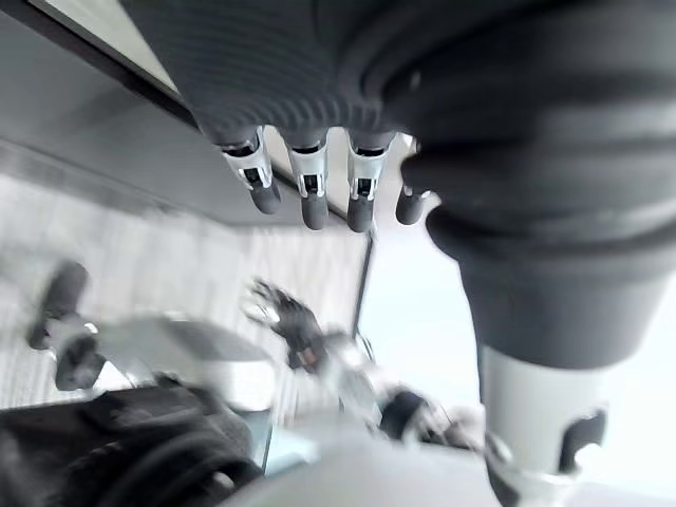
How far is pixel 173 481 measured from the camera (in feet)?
0.51

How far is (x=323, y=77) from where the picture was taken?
0.229 ft

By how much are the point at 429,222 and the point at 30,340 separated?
832 millimetres

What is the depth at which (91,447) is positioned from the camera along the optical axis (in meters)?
0.16

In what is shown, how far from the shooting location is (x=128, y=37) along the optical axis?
0.25m

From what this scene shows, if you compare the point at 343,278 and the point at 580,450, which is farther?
the point at 343,278

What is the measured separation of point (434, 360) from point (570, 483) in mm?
1408

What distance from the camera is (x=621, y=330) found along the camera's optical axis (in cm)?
6.4

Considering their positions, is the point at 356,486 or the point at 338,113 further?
the point at 356,486

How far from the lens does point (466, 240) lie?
2.71 inches

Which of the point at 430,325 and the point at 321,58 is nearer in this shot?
the point at 321,58

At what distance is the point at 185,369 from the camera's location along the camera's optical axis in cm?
29.4

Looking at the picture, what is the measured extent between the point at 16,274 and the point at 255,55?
79.0 cm

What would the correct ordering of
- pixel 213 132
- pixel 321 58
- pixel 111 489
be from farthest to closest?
pixel 111 489 > pixel 213 132 > pixel 321 58

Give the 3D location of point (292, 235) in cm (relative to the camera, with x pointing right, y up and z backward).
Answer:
(-19.8, 14.5, -120.5)

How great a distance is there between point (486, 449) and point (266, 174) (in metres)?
0.14

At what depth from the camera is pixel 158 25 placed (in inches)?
2.39

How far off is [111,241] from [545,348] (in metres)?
0.86

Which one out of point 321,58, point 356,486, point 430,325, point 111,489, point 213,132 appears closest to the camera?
point 321,58

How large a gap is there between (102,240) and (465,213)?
84.4 cm

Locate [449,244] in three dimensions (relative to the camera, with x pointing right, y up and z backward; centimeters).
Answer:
(2.3, 0.7, -7.2)

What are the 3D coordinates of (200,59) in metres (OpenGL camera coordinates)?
(-0.030, 0.045, -0.069)

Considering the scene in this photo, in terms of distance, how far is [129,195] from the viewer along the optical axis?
744 millimetres
